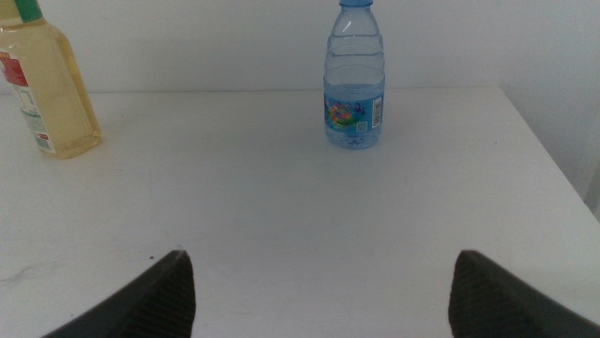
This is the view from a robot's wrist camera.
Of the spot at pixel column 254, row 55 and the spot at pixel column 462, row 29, the spot at pixel column 254, row 55 is lower.
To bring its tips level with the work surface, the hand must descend 14.7 centimeters.
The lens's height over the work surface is 23.9 centimeters.
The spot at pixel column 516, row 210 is 0.0 centimeters above the work surface.
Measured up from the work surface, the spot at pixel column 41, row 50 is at 12.3 centimeters.
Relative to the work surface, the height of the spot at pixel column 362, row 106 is 5.5 centimeters.
